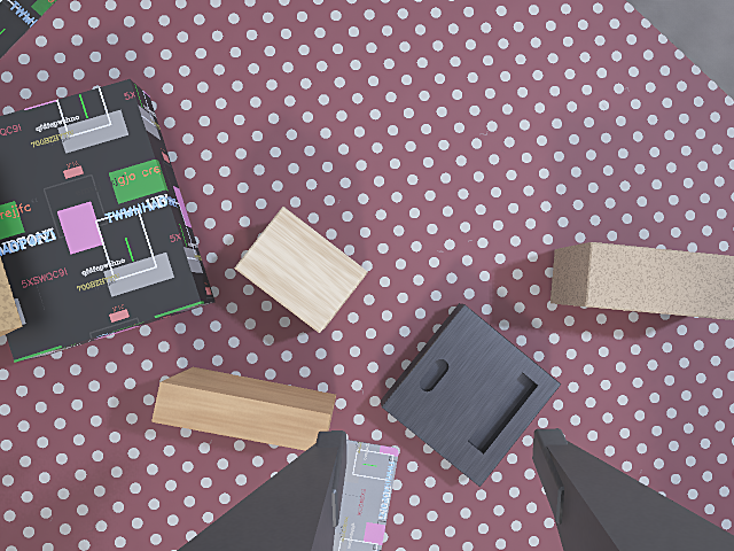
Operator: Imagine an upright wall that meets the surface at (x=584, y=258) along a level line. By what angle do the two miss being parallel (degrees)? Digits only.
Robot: 1
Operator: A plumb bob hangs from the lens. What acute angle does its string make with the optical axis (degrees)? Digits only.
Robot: 1
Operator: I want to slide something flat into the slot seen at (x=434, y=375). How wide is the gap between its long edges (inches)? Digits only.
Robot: 0.4
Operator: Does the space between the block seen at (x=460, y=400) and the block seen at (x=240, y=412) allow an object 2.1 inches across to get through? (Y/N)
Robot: N.
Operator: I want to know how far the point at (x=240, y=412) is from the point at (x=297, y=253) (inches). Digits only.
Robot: 3.5
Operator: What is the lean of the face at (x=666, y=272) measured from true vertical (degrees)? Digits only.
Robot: 90
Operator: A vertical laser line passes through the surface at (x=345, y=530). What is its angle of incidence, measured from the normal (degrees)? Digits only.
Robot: 0
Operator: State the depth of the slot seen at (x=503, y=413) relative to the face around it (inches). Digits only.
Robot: 0.4
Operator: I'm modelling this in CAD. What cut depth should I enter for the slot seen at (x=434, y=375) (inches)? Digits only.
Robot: 0.3
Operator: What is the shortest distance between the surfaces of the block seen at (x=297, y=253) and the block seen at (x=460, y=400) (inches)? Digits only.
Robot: 2.2
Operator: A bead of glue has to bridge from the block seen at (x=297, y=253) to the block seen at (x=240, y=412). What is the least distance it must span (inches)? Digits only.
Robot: 1.6
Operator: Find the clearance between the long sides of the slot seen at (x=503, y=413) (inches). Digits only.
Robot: 0.5
